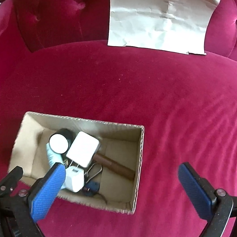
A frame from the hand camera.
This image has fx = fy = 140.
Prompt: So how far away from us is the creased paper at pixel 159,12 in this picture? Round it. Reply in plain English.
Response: It's roughly 29 centimetres from the lens.

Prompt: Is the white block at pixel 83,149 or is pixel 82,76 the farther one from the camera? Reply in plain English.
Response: The more distant is pixel 82,76.

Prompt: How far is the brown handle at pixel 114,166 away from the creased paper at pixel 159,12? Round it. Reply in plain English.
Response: Somewhere around 41 centimetres.

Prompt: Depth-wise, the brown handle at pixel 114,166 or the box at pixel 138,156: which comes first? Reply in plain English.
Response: It's the box.

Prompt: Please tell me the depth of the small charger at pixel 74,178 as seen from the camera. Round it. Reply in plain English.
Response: Its depth is about 18 centimetres.

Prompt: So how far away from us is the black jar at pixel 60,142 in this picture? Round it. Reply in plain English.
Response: 21 centimetres.

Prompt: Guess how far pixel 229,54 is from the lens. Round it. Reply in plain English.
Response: That's 33 centimetres.

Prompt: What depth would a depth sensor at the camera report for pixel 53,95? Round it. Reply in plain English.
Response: Approximately 30 centimetres.

